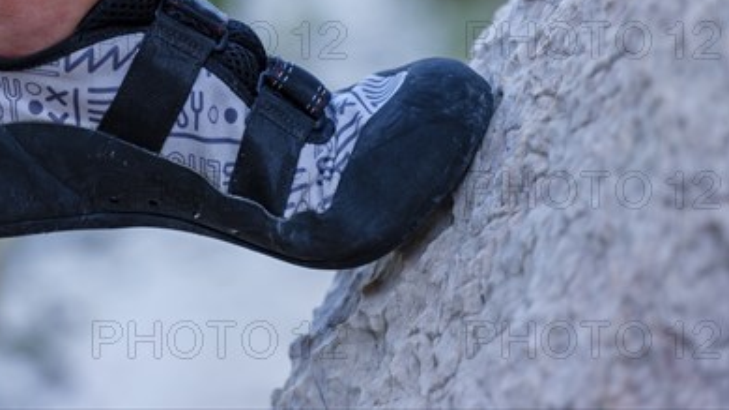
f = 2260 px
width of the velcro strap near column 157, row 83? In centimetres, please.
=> ~2.4 centimetres
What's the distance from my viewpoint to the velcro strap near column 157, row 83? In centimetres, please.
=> ~84.9 centimetres
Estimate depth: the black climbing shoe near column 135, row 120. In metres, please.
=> ~0.849 metres
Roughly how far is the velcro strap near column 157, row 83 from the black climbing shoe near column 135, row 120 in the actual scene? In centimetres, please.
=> ~1.6 centimetres
